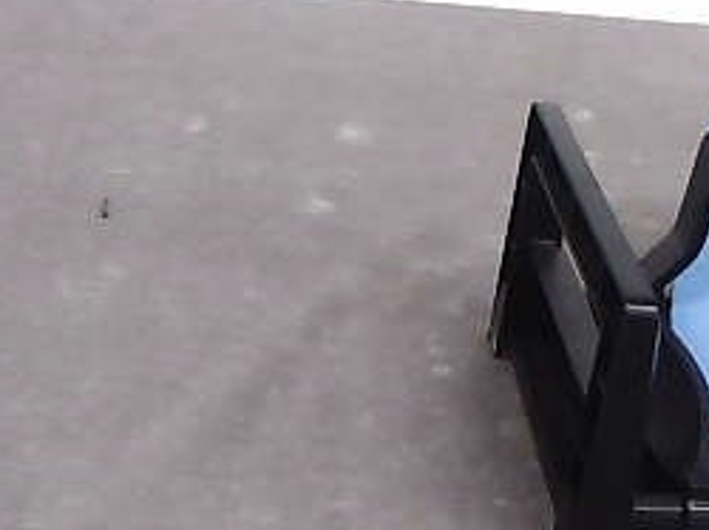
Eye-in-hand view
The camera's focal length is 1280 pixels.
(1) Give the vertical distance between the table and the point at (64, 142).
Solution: Approximately 0.0cm.
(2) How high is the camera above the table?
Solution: Approximately 20.6cm.
